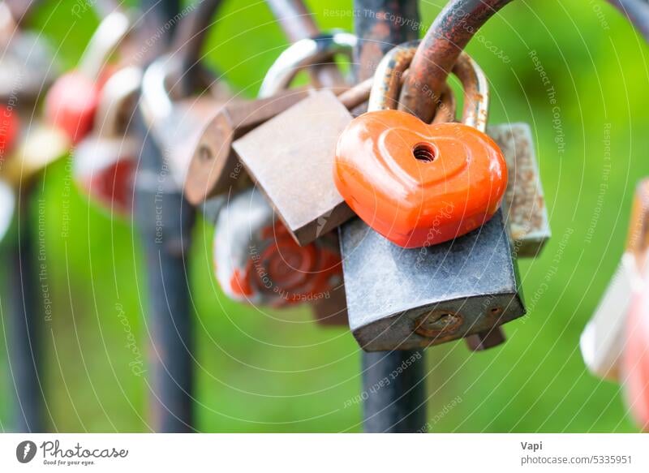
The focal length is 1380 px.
What's the distance between the spot at [548, 318] and the rusty padlock located at [430, 272], in millimeters? -> 543mm.
From this vantage point, how far off is the padlock shackle located at [401, 71], in millimeters? -> 405mm.
What's the spatial distance between the padlock shackle located at [401, 71] and the blurred red padlock located at [111, 145], in millimeters? -> 286mm.
Compute the depth of the rusty padlock located at [430, 272] in camera coordinates. Use millimeters. -> 386mm.
How far are the spot at [488, 152] and the orange heart lock located at [421, 167] from each other, in millimeters? -> 20mm.
distance camera the spot at [598, 121]
Use millimeters. -> 865mm.
